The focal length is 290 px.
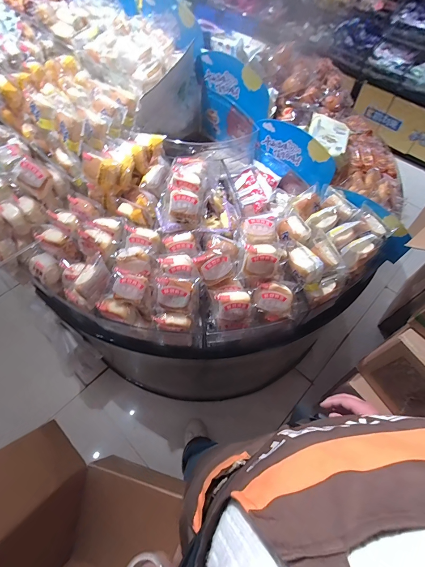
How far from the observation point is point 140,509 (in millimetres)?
794

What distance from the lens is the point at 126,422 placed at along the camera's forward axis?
1.368 meters

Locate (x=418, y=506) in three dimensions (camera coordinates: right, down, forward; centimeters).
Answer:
(14.4, 15.5, 20.5)

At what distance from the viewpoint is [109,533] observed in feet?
2.671

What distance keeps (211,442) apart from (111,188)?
103.9 cm

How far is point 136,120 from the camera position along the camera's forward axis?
86.7cm

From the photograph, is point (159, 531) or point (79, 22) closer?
point (159, 531)

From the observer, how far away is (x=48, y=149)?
2.728 feet

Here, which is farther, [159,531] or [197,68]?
[197,68]

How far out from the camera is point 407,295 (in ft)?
4.681

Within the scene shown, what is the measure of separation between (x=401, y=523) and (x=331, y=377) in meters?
1.674

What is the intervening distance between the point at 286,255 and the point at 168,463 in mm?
1061

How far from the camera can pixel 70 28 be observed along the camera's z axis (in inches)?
36.49

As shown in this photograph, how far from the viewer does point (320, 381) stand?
1.721 meters

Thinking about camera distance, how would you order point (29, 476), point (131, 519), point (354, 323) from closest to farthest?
point (29, 476), point (131, 519), point (354, 323)

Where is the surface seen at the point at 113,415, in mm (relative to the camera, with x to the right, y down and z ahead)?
(-461, 616, 1380)

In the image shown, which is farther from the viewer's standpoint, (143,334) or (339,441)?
(143,334)

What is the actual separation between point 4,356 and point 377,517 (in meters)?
1.831

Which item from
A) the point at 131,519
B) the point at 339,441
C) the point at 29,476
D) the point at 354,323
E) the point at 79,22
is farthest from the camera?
the point at 354,323

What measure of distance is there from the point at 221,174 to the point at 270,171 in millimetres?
156

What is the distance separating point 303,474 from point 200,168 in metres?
0.755

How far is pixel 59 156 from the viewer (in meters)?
0.820

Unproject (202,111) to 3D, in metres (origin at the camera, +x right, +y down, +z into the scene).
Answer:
(-0.034, -0.575, 0.987)
